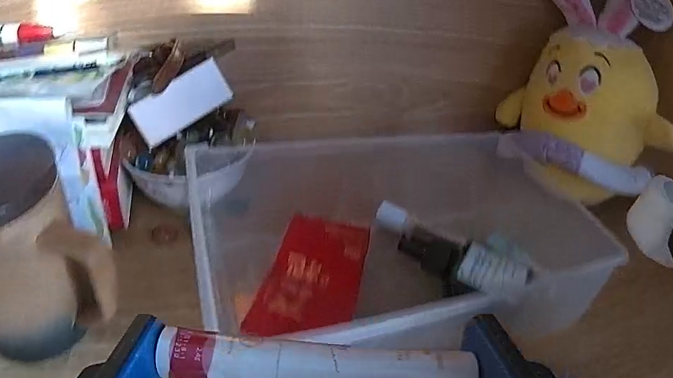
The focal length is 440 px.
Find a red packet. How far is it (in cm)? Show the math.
Location: (310, 289)
Endpoints: (268, 273), (359, 292)
Span in pixels = sqrt((359 - 268)^2 + (292 - 273)^2) = 93 px
Actual span ≈ 5.6 cm
Distance = focal length * actual span / span in pixels = 440 * 5.6 / 93 = 26.5 cm
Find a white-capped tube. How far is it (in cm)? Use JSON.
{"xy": [192, 356], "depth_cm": 9.7}
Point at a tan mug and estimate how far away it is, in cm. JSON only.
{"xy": [33, 279], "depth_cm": 18.3}
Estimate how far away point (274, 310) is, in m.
0.23
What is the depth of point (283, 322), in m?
0.23
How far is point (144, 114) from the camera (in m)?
0.29
